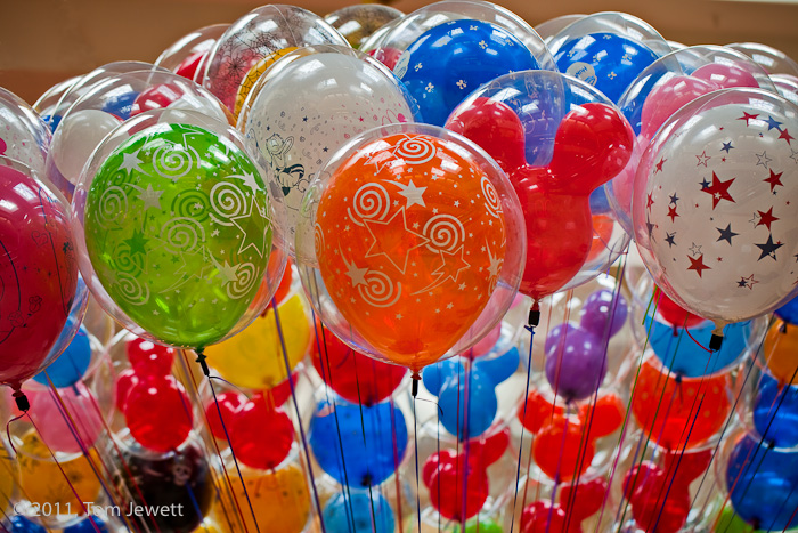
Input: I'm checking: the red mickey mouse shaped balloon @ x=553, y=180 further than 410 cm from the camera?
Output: no
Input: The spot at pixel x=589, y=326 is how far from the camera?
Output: about 234 cm
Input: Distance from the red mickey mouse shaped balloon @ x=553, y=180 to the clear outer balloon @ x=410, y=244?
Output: about 36 cm
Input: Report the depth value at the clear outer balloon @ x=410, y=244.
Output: about 144 cm
